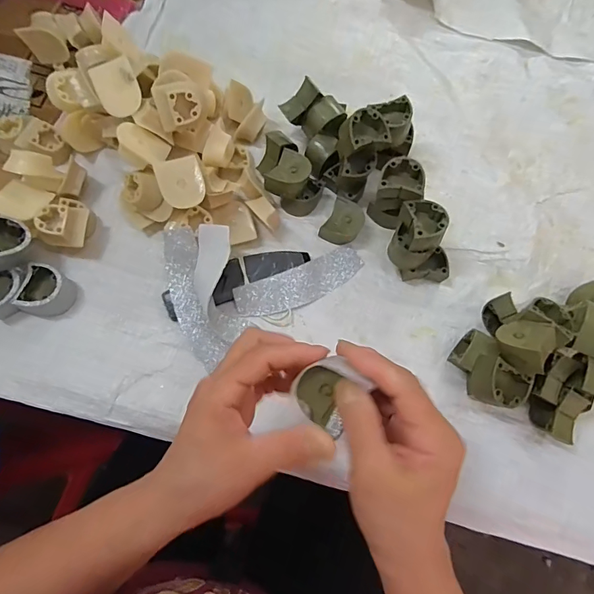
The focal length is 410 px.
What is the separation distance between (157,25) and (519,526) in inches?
28.00

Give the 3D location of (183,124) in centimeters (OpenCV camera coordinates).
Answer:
(-11.6, -17.7, 42.0)

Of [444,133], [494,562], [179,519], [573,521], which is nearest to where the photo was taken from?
[179,519]

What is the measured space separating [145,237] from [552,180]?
0.50 metres

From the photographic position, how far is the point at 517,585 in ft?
3.19

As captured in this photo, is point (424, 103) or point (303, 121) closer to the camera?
point (303, 121)

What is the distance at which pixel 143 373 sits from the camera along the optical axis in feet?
1.32

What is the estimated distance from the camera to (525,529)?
389mm

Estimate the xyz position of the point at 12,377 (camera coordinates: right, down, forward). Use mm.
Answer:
(-276, 77, 403)

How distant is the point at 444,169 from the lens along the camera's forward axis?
0.51 m

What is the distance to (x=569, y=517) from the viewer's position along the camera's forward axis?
0.39 metres

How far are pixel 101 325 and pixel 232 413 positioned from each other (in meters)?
0.23

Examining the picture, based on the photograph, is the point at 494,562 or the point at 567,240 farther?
the point at 494,562

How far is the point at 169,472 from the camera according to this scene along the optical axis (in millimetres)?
251

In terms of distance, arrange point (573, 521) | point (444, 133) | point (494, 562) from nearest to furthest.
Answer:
point (573, 521)
point (444, 133)
point (494, 562)

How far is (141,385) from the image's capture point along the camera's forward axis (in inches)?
15.76

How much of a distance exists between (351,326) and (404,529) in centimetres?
22.8

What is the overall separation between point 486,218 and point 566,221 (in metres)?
0.10

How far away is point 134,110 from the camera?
0.41 m

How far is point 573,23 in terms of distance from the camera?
61.0 cm

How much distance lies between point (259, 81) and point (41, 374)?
0.42m

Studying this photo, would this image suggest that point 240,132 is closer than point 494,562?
Yes

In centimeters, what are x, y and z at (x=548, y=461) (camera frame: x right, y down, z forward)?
(24.5, 15.9, 40.2)
